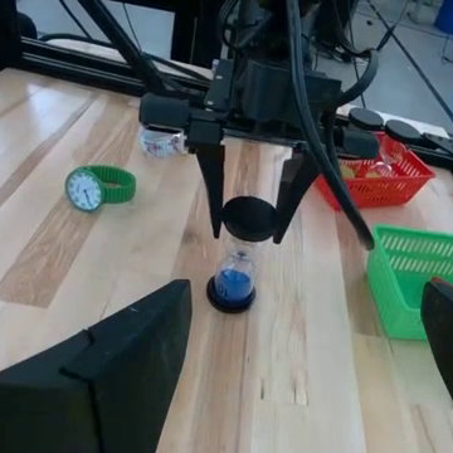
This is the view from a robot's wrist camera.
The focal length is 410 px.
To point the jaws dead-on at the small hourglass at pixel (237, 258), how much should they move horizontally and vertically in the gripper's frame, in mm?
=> 40 millimeters left; 95 millimeters down
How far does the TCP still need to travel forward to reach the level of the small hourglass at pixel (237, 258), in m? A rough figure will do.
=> 0.23 meters
